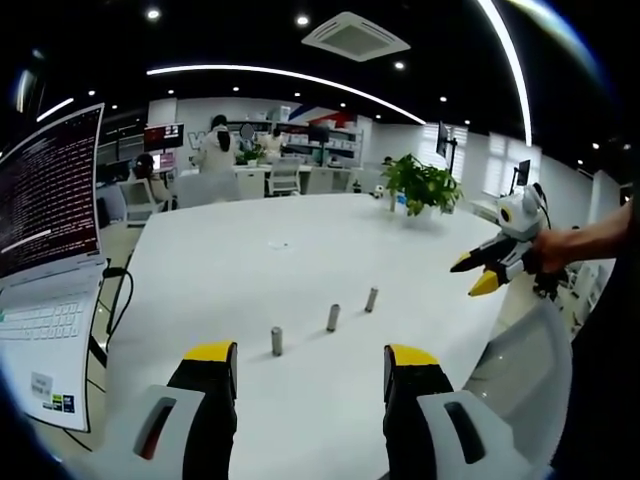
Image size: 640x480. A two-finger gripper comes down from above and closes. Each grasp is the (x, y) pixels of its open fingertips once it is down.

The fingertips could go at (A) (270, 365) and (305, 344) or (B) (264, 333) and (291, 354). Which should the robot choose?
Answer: B

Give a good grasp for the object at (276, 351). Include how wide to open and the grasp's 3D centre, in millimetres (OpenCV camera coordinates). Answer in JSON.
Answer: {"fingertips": [[269, 337], [285, 350]], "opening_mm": 34, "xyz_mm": [-55, 138, 284]}

